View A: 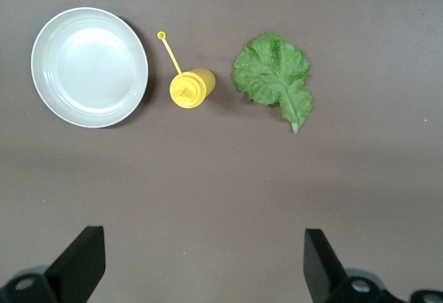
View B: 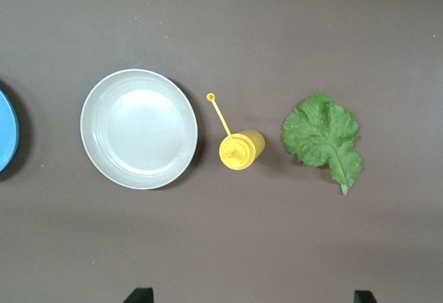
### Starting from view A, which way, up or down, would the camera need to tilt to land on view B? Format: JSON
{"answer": "up"}

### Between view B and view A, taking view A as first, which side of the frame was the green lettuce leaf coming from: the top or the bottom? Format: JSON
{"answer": "the top"}

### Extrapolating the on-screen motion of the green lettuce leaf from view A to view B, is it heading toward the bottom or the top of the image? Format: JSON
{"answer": "the bottom"}

